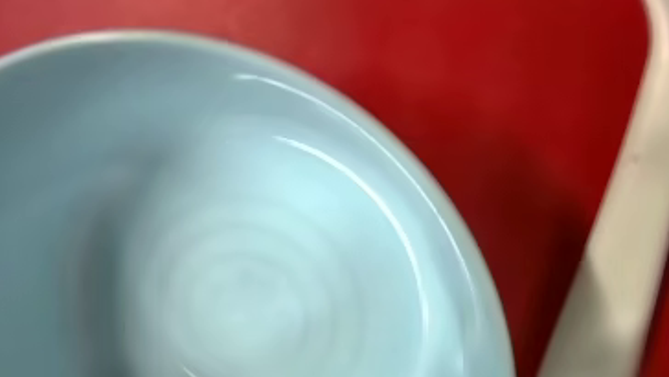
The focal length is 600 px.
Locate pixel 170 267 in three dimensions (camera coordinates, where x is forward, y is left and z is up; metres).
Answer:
(0.140, 0.037, -0.018)

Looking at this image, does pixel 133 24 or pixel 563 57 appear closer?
pixel 563 57

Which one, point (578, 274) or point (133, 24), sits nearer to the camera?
point (578, 274)

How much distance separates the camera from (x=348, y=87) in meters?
0.138

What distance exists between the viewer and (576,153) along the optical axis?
12.8 cm

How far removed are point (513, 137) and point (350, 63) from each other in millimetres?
40

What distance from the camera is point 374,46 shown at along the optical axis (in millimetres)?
135

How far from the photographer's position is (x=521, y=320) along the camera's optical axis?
137 millimetres

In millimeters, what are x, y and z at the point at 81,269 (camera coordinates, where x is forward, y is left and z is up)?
(137, 55, -18)

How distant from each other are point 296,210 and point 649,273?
0.251 feet

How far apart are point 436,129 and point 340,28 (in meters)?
0.031

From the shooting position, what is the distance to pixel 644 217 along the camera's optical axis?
0.385ft

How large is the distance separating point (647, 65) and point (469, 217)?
1.94 inches

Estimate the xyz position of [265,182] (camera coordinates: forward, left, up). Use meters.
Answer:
(0.129, 0.014, 0.001)

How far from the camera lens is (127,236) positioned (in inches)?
5.42

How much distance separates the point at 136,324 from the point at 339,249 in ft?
0.175

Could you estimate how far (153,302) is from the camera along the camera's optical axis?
0.143 meters

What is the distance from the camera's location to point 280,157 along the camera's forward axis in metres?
0.126

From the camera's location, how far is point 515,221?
0.134 meters

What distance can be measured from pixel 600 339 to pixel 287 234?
0.073m
